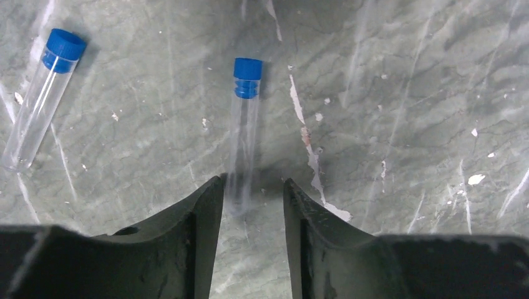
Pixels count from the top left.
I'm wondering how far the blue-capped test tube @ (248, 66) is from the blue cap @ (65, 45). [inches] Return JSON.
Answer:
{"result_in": 3}
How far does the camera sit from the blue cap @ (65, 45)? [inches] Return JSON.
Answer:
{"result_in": 5}
